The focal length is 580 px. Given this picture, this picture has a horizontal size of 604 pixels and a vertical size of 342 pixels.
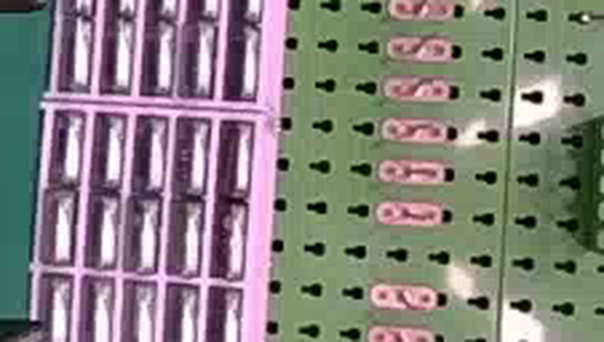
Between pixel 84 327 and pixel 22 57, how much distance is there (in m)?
0.266

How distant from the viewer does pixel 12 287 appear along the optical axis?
547 millimetres

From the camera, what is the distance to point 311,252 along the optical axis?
704mm

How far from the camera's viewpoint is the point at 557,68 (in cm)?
68.9

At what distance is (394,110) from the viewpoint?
0.700 meters

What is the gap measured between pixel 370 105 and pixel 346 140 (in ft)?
0.168

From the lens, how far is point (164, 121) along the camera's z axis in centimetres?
56.0

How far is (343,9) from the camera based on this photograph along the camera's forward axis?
2.320ft

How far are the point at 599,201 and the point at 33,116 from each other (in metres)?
0.610

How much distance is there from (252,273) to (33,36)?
0.316 metres

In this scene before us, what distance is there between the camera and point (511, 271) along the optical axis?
68.7cm

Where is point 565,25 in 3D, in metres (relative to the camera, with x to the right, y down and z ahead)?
(0.316, -0.175, 0.690)

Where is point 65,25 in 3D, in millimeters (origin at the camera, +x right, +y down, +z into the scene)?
(-237, -146, 574)

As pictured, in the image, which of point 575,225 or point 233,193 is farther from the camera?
point 575,225

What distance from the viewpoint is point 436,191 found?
0.694 m

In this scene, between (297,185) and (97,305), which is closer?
(97,305)

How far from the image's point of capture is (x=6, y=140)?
524mm

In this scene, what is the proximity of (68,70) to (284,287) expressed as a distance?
1.134ft

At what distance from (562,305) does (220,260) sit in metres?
0.418

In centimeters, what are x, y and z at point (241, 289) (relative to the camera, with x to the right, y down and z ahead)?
(-5.7, 11.3, 55.3)

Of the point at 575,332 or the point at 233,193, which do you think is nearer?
the point at 233,193
